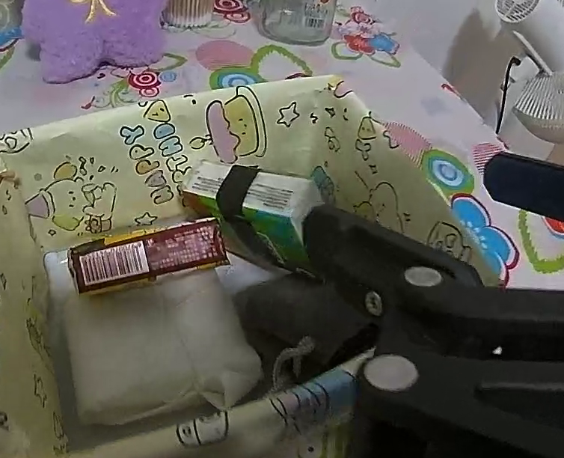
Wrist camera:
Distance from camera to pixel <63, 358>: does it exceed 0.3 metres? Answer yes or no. No
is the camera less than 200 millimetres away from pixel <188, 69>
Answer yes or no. No
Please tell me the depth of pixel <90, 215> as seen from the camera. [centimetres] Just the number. 23.0
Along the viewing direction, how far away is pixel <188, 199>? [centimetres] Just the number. 24.0
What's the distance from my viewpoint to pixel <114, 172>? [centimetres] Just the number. 21.7
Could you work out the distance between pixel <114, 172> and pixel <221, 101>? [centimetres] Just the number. 6.5
